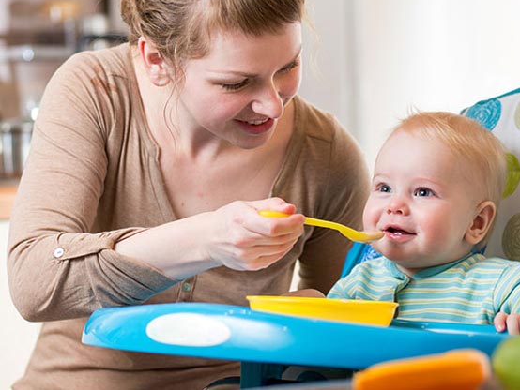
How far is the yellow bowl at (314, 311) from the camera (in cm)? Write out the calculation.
Edges: (249, 304), (394, 315)
True size ≈ 13.0 cm
Apparent size = √((394 - 249)² + (315 - 304)²) = 145 px
Focal length ≈ 1470 px
Depth = focal length × true size / apparent size = 1470 × 13.0 / 145 = 131.8 cm
